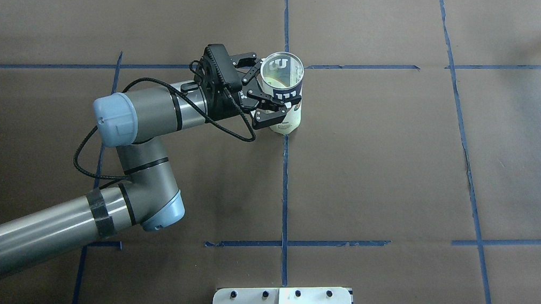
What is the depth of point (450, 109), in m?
0.859
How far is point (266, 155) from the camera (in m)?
0.821
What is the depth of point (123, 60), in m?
0.898
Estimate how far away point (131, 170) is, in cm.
62.2
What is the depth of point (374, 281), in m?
0.733
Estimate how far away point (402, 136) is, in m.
0.839
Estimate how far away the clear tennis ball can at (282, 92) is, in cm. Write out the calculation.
True size ≈ 7.0 cm
Opposite edges: (262, 92), (301, 92)
Size in pixels = 301 − 262 = 39 px
Focal length ≈ 370 px
Distance from the camera = focal length × true size / size in pixels = 370 × 7.0 / 39 = 66.4 cm
